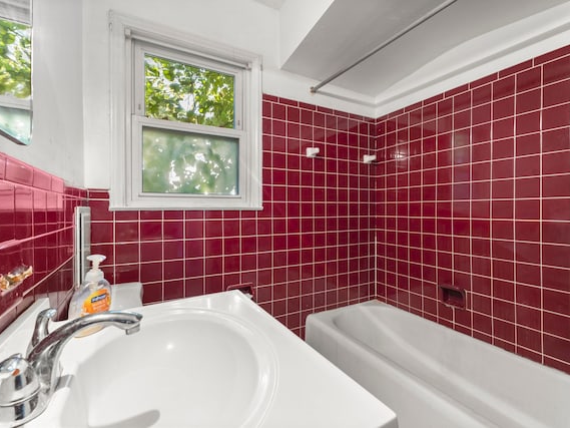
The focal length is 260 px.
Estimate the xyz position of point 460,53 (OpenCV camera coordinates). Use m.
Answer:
(1.04, -0.95, 1.49)

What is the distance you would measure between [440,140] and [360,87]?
27.2 inches

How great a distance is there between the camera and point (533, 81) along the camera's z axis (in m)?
1.21

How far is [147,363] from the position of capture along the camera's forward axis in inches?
27.6

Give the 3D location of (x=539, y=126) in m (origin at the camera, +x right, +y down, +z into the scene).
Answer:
(1.22, -0.42, 1.20)

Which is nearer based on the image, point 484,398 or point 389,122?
point 484,398

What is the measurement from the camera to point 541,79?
1185 millimetres

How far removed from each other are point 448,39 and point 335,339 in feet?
5.87

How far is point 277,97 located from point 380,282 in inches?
60.8

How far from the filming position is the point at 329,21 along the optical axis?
128 centimetres

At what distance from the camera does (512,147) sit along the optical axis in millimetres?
1292

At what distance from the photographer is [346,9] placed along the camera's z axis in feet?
3.93

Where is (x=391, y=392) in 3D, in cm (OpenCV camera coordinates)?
(45, 75, 108)

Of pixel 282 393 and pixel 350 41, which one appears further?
pixel 350 41

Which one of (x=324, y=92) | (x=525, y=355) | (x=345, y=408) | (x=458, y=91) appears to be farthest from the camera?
(x=324, y=92)

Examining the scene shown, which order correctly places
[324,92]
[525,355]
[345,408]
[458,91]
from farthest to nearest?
[324,92], [458,91], [525,355], [345,408]

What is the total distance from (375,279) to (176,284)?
4.77 ft

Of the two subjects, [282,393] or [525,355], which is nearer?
[282,393]

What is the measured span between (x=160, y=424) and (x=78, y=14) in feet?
5.09

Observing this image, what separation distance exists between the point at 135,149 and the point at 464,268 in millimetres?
1941

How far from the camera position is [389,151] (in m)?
1.94

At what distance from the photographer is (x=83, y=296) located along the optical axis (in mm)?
753

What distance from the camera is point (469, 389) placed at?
1357 millimetres
